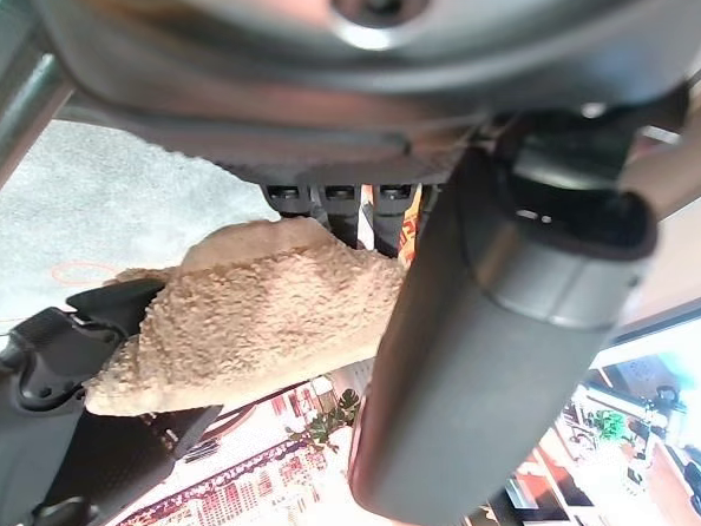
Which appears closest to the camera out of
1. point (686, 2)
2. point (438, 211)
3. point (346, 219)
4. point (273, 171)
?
point (686, 2)

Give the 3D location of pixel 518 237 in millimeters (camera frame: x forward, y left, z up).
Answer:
(51, -24, 3)

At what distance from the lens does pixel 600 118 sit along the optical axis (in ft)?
0.16

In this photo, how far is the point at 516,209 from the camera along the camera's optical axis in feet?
0.17

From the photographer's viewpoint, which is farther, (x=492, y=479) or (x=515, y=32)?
(x=492, y=479)

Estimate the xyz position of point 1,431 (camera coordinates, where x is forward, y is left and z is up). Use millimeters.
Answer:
(151, 144, -69)

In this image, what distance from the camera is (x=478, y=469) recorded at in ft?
0.24

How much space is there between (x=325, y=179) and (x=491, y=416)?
67 mm

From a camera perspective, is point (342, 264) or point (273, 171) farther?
point (342, 264)

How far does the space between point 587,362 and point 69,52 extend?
0.09 m

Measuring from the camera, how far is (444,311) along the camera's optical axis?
6.0cm

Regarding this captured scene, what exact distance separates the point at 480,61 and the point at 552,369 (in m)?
0.05

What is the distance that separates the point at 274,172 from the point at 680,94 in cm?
7.8

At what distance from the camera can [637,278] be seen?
0.05 metres

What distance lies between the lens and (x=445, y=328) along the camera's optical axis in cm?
6.0

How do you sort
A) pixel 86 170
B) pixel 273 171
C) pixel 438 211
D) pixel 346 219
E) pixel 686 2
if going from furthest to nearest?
pixel 86 170
pixel 346 219
pixel 273 171
pixel 438 211
pixel 686 2

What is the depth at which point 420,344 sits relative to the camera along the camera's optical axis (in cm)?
6.4

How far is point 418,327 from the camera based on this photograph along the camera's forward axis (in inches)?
2.56

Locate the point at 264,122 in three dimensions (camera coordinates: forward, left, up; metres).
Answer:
(0.061, 0.014, 0.023)

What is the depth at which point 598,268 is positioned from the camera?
0.160ft

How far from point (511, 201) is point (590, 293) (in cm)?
1.8

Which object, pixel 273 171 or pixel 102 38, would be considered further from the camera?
pixel 273 171
